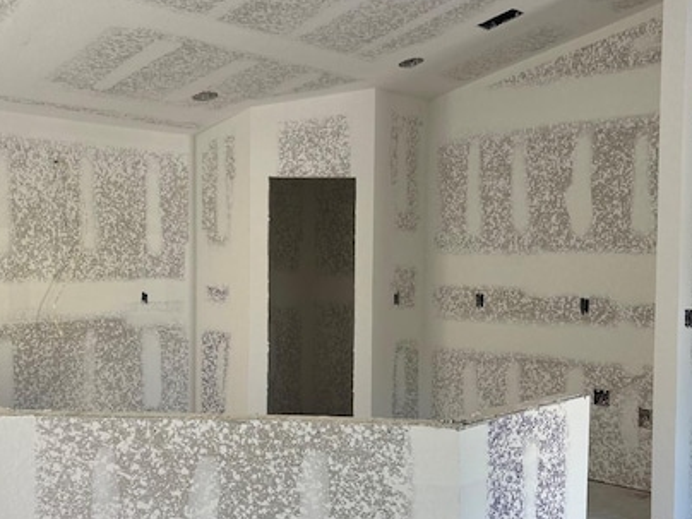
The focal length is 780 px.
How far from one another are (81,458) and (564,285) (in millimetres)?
3647

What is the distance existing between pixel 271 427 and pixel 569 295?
3207 mm

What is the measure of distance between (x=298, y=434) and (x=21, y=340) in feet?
10.2

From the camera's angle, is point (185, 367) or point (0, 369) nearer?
point (0, 369)

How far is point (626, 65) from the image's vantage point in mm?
5155

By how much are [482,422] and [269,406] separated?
149 inches

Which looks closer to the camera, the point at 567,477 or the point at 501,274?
the point at 567,477

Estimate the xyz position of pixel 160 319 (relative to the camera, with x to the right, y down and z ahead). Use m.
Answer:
(-1.45, 0.47, 5.96)

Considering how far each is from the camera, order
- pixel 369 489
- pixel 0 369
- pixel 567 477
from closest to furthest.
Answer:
pixel 369 489 → pixel 567 477 → pixel 0 369

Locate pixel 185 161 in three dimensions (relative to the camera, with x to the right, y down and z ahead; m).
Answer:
(-1.26, -0.77, 6.09)

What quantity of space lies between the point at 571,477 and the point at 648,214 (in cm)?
232

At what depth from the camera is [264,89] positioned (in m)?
5.37

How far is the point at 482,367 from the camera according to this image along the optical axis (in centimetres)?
580

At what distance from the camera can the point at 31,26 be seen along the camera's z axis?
3870 mm

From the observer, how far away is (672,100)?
425cm

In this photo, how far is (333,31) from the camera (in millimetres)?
4532

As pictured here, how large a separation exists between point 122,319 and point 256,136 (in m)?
1.69

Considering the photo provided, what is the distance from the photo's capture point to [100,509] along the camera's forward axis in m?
2.77

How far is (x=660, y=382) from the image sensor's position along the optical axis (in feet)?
14.0

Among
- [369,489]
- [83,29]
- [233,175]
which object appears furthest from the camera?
[233,175]

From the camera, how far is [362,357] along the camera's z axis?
18.4ft

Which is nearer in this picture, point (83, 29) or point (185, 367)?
point (83, 29)

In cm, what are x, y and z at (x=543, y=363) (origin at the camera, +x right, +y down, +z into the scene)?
(138, 73, 550)
